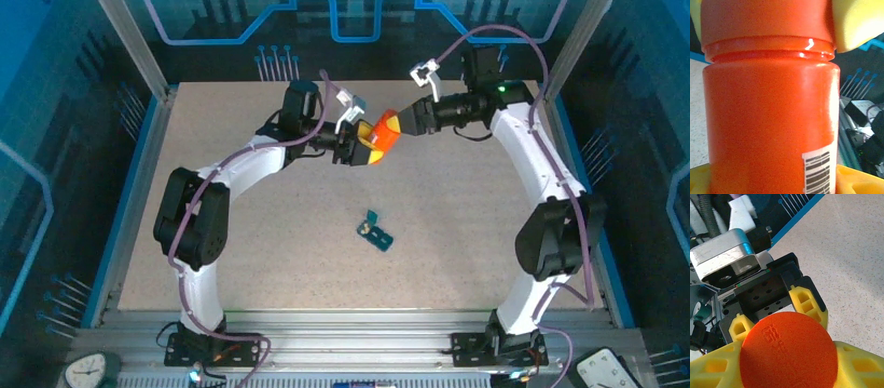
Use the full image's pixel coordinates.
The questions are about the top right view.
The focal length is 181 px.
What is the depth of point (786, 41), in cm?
4.9
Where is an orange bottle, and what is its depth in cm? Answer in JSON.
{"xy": [771, 134], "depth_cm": 5.1}
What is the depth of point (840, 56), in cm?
64.7
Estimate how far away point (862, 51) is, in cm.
63.7
